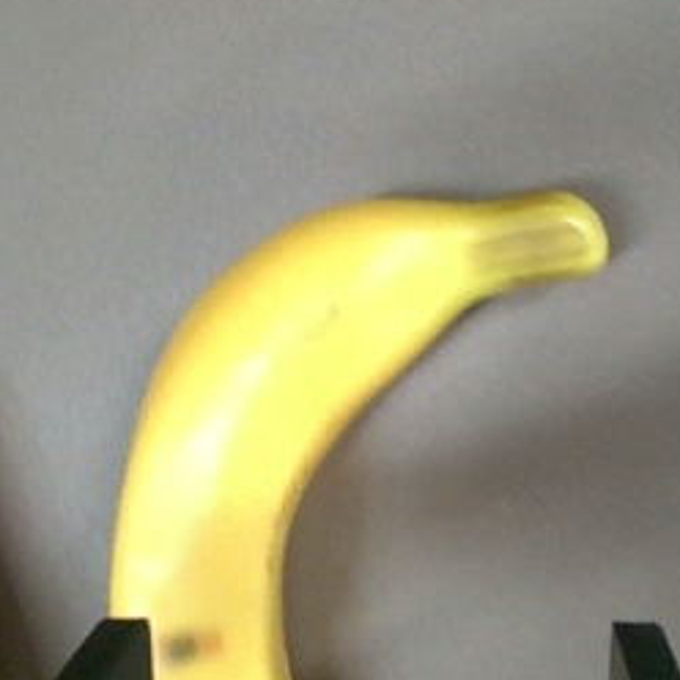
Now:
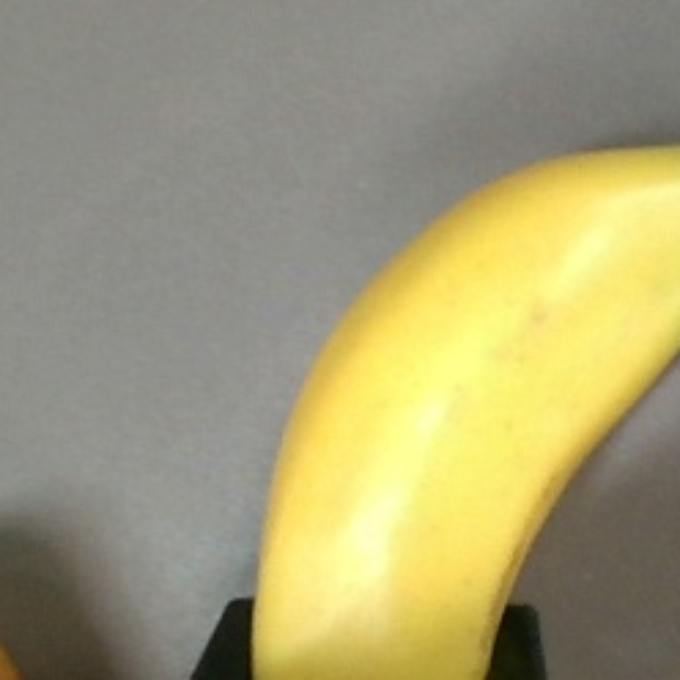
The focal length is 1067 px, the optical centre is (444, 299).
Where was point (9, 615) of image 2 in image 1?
out of view
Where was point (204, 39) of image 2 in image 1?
[142, 38]
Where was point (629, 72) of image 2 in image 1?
[452, 142]
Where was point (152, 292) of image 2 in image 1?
[67, 222]
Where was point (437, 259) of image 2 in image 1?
[278, 263]
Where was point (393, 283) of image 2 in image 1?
[245, 272]
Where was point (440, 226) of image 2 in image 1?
[287, 237]
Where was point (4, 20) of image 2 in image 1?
out of view
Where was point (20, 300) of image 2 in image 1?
out of view
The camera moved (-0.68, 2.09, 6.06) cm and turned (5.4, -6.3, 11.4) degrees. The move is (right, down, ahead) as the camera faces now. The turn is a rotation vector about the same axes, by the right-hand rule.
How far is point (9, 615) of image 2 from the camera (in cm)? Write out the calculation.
Same point in image 1: out of view, so can't triangulate
Estimated depth ≈ 18.4 cm
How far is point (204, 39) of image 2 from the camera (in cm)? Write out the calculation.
Same point in image 1: (142, 38)
Lens distortion: small
Corrected for the turn = (142, 38) rotated by (-5.4, 6.3, -11.4) degrees = (235, 198)
Disparity in y = 198 - 39 = 159 px
Pixels from centre = 198 - 299 = -101 px
Depth = (focal length × move down - pixels from centre × move ahead) / disparity = (1067 × 2.09 - (-101) × 6.06) / 159 = (2230.03 - (-612.06)) / 159 = 2842.09 / 159 = 17.9 cm
